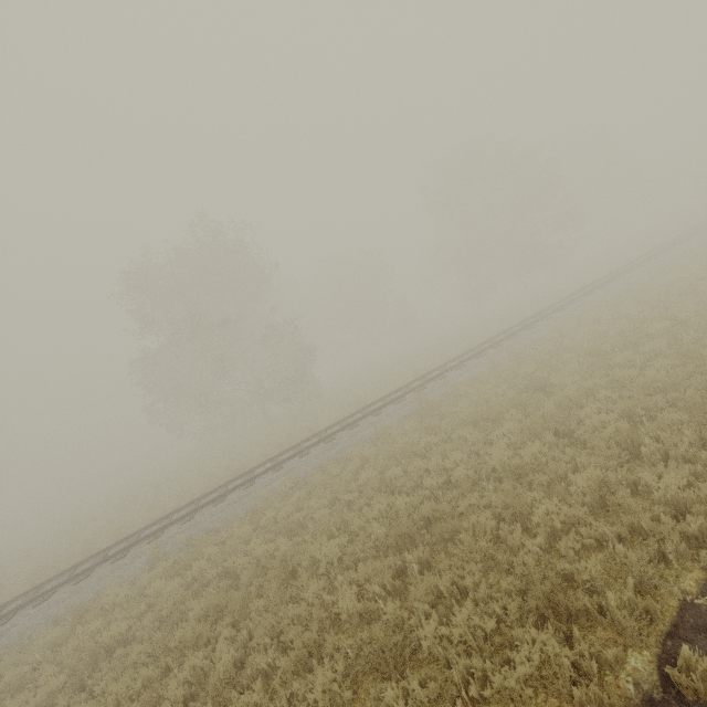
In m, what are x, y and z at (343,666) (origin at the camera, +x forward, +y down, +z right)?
(4.66, 4.13, -0.14)

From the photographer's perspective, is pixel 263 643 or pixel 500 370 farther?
pixel 500 370

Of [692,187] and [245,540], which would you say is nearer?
[245,540]

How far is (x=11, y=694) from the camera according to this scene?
8.21 metres

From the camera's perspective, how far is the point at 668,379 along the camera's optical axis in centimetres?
859

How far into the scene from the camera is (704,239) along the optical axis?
22.0 m

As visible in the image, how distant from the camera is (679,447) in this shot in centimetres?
595

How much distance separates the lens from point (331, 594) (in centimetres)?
632

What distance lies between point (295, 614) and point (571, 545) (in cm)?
464

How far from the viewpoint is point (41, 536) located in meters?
28.3

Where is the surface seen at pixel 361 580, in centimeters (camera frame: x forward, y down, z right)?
(625, 401, 15)

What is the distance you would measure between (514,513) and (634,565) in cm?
224

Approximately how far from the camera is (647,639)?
3.60 meters

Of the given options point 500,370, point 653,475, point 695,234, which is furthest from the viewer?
point 695,234

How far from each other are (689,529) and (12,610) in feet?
61.0

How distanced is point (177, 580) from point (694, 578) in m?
10.4

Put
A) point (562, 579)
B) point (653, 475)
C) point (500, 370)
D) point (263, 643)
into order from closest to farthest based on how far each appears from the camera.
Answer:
point (562, 579) → point (653, 475) → point (263, 643) → point (500, 370)

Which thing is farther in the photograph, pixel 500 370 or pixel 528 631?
pixel 500 370

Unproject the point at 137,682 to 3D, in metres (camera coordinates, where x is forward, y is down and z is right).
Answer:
(6.07, 5.65, -3.71)

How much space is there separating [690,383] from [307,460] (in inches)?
469

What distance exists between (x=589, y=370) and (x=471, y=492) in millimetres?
6151

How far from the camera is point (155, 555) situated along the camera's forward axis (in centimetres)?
1152

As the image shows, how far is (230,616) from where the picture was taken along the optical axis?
22.7 feet
